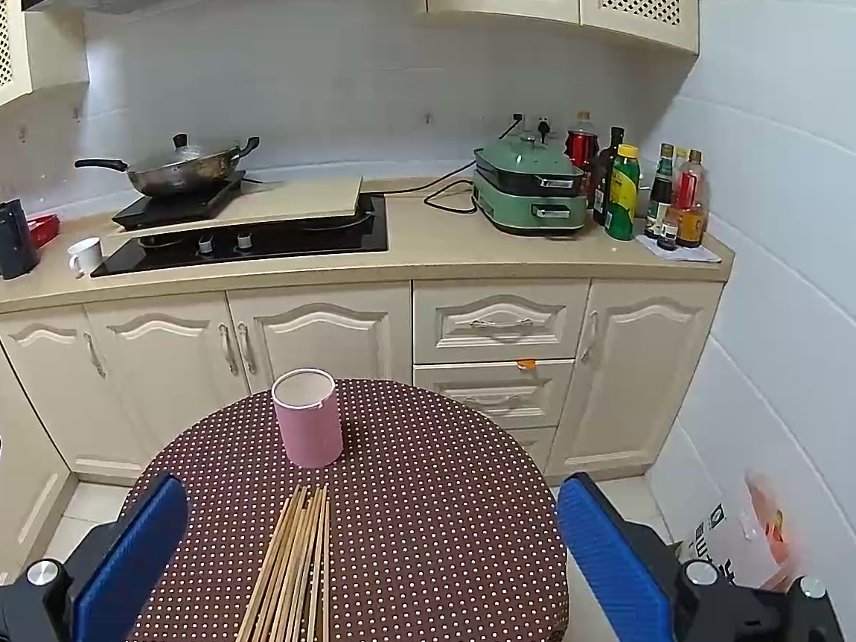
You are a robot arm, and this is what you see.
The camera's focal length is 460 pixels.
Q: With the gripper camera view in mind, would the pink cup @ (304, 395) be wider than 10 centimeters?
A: no
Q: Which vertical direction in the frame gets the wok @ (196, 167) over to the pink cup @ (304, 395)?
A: down
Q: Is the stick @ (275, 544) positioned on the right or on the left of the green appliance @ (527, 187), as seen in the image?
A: left
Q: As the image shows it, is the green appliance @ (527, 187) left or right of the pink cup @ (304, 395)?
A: right
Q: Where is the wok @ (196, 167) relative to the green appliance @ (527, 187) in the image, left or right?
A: left
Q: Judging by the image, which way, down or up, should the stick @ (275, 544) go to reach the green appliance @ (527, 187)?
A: up
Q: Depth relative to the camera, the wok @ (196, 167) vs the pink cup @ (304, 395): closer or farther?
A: farther
